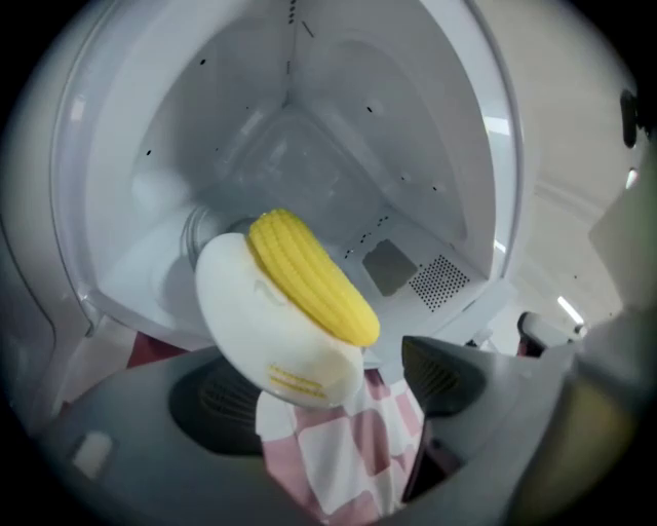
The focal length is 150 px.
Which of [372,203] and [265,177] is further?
[372,203]

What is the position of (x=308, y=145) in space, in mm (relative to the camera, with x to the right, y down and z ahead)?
(-40, -211, 237)

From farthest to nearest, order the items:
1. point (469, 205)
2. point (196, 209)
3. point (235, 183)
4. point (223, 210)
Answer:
point (235, 183) > point (223, 210) > point (196, 209) > point (469, 205)

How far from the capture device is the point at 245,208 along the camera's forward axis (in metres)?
0.21

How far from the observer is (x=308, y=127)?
21.8 cm

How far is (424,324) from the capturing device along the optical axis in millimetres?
175

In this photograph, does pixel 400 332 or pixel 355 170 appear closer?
pixel 400 332

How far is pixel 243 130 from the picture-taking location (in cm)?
16.2

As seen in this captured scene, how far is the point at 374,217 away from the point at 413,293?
21.2 centimetres

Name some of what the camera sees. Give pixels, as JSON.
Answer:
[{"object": "yellow corn cob", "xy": [313, 278]}, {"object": "small white plate", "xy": [258, 320]}]

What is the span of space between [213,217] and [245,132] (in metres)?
0.14

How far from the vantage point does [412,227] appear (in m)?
0.26

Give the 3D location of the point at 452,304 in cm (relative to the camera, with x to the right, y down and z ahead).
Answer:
(15.0, 5.2, 15.9)

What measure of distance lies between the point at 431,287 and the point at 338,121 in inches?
10.63

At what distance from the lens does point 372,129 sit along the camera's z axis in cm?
15.2

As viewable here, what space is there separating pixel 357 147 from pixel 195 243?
25.5 cm

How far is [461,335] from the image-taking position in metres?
0.17

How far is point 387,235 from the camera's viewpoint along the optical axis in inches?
11.63
